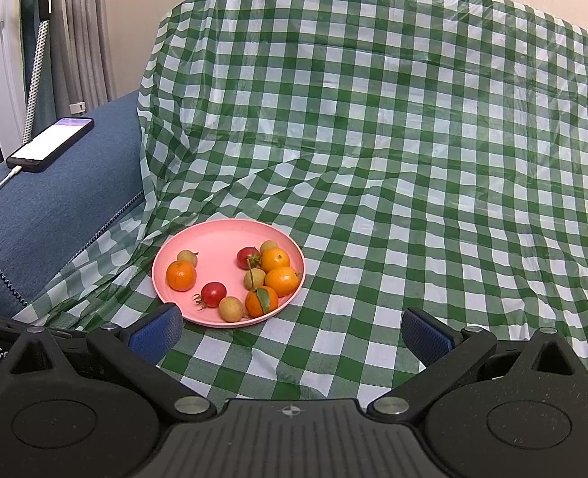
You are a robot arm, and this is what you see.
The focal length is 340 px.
Query: Can you tell me whether the surface at (183, 234) or the surface at (369, 194) is closer to the camera?
Result: Weighing the surface at (183, 234) against the surface at (369, 194) for camera distance, the nearer is the surface at (183, 234).
Query: From this vantage point, how far off is the phone at (50, 144)?
Result: Measured from the camera, the phone at (50, 144) is 387 mm away.
Query: Let me know whether the surface at (284, 396) is farther from the camera than 140 mm. Yes or no?
Result: Yes.
Query: What distance is the surface at (468, 192) from the camera at?
Result: The distance between the lens and the surface at (468, 192) is 586 mm.
Query: Tell me the distance from the viewpoint to the surface at (313, 251).
Result: Looking through the camera, the surface at (313, 251) is about 504 mm away.
Query: Would you say the surface at (535, 78) or the surface at (118, 290) is farther from the camera?
Result: Of the surface at (535, 78) and the surface at (118, 290), the camera is farther from the surface at (535, 78).
Query: Judging from the image, how far is the surface at (183, 234) from the phone at (50, 144)?
Result: Going straight from the surface at (183, 234) to the phone at (50, 144) covers 250 mm.
Query: distance the surface at (284, 396) and the surface at (313, 251)
Result: Between the surface at (284, 396) and the surface at (313, 251), the distance is 239 mm.
